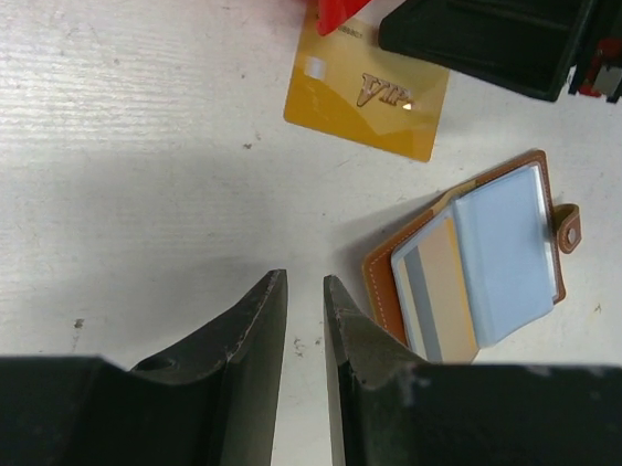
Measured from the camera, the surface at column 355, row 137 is 208 mm away.
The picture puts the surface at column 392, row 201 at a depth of 224 mm.
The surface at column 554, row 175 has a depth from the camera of 274 mm.
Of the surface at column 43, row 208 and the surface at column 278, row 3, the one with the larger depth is the surface at column 278, row 3.
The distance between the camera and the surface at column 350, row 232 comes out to 216 mm.
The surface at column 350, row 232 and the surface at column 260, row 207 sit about 49 mm from each other.
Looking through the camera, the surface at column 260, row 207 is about 194 mm away.
